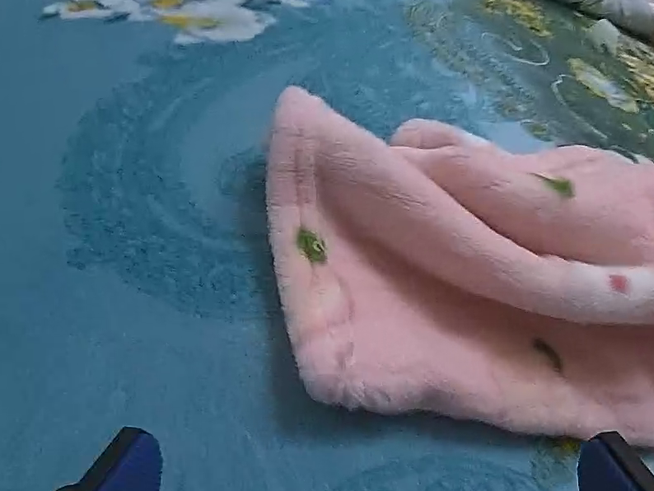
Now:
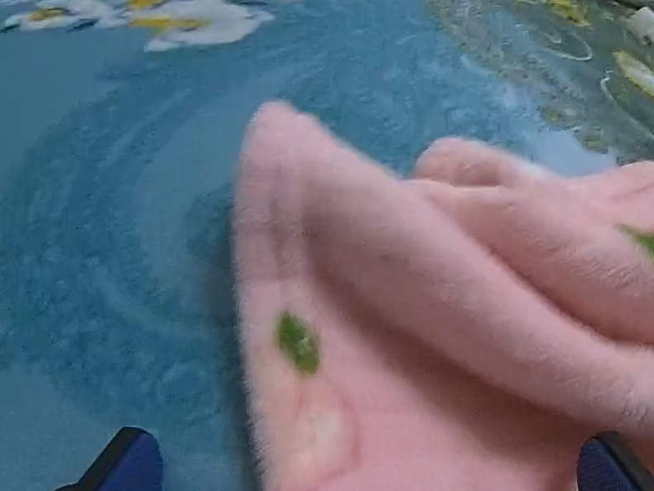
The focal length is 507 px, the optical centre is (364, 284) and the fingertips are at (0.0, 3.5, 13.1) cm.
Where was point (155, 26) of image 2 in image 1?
[178, 23]
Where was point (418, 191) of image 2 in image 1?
[395, 151]
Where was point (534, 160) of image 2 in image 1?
[483, 137]
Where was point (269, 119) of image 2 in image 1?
[292, 96]
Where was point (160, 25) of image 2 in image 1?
[183, 22]
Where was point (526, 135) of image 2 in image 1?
[481, 124]
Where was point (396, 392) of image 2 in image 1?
[377, 280]
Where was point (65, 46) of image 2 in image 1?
[102, 35]
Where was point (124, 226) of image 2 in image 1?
[172, 174]
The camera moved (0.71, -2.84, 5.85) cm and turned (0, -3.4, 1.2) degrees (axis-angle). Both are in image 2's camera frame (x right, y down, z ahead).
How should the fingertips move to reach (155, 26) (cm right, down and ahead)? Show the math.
Same point in image 1: (178, 23)
Lens distortion: significant, but it mostly cancels in the depth
With the camera's turn undone = (178, 23) rotated by (0, 3.4, -1.2) degrees = (206, 32)
Shift in x = 206 - 155 = 51 px
Pixels from centre = 206 - 364 = -158 px
Depth = (focal length × move right - pixels from centre × move ahead) / shift = (507 × 0.71 - (-158) × 5.85) / 51 = (359.97 - (-924.3)) / 51 = 1284.27 / 51 = 25.2 cm
Right of the camera ≈ -12.2 cm
Down from the camera ≈ -15.2 cm
From the fingertips = (right, down, depth) - fingertips = (-12.2, -15.2, 25.2) - (0.0, 3.5, 13.1) = (-12.2, -18.7, 12.1) cm
Between the fingers? no
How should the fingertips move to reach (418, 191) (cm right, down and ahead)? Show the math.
Same point in image 1: (395, 151)
Lens distortion: too large to triangulate
Depth ≈ 13.7 cm
Right of the camera = (x - centre x) × depth / focal length = (418 - 364) × 13.7 / 507 = 1.5 cm
Down from the camera = (y - centre y) × depth / focal length = (191 - 284) × 13.7 / 507 = -2.5 cm
From the fingertips = (right, down, depth) - fingertips = (1.5, -2.5, 13.7) - (0.0, 3.5, 13.1) = (1.5, -6.0, 0.6) cm
Between the fingers? no
